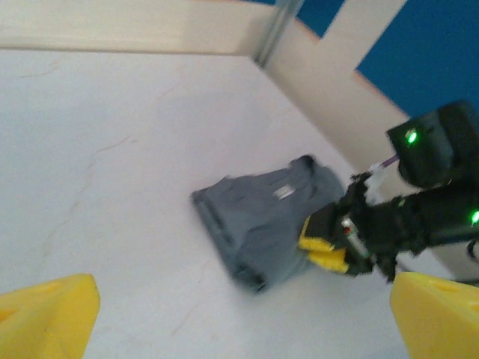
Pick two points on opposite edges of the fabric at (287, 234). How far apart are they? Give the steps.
Real size ≈ 15.0 cm
Endpoints: (258, 175), (304, 269)
Apparent size = √((304 − 258)² + (269 − 175)²) = 105 px
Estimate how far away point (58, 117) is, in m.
0.41
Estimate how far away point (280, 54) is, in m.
0.77
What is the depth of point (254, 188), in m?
0.42
